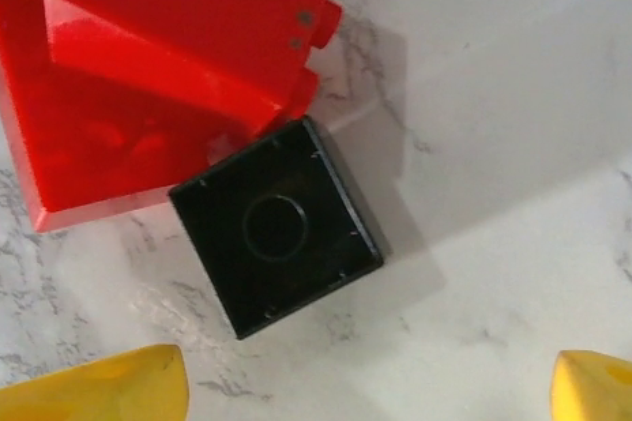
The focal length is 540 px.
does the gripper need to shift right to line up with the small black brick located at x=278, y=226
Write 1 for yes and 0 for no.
0
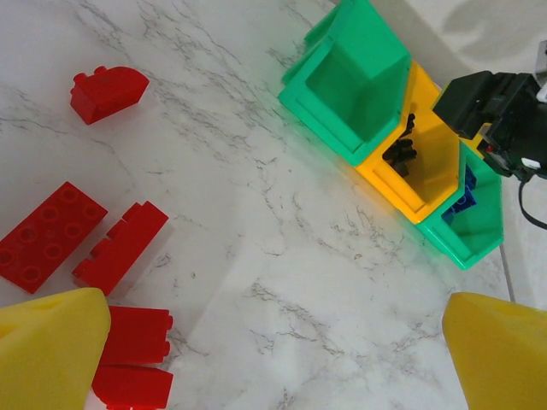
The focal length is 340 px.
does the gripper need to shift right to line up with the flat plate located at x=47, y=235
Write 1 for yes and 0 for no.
0
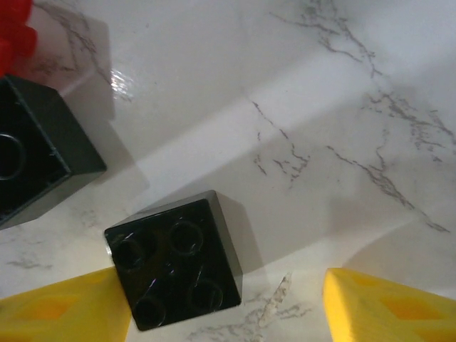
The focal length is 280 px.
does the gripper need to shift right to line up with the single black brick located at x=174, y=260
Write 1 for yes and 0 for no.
0
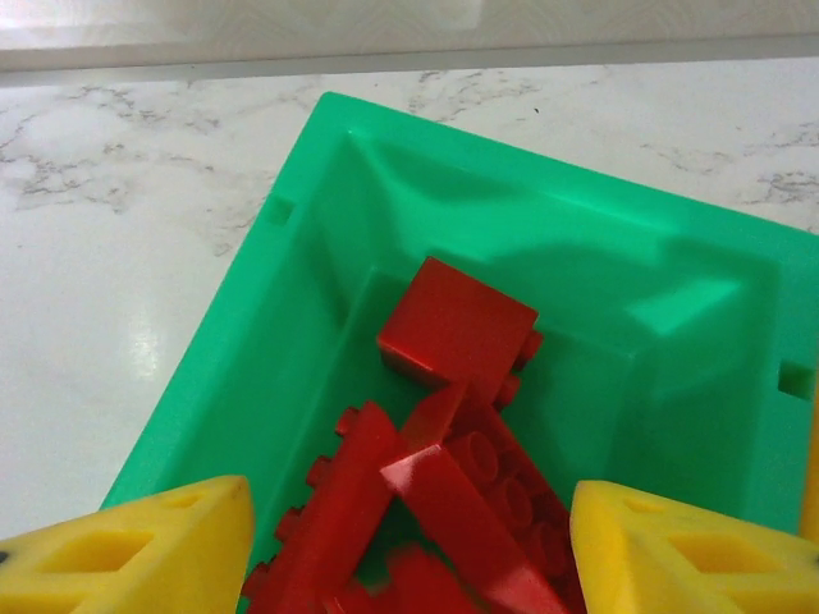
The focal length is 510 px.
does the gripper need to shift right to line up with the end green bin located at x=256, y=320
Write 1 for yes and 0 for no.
0
